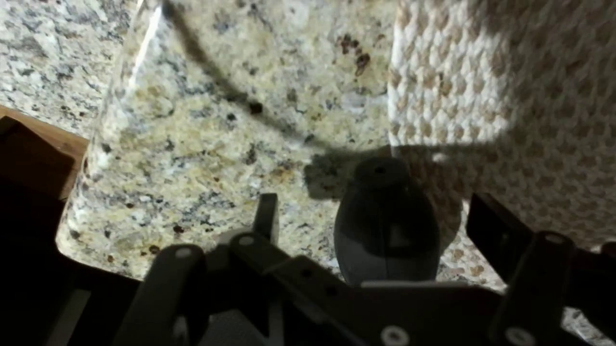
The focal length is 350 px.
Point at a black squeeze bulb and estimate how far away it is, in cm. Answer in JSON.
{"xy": [385, 240], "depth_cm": 15.3}
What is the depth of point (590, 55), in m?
0.167
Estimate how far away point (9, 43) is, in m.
0.237
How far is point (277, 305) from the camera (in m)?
0.095
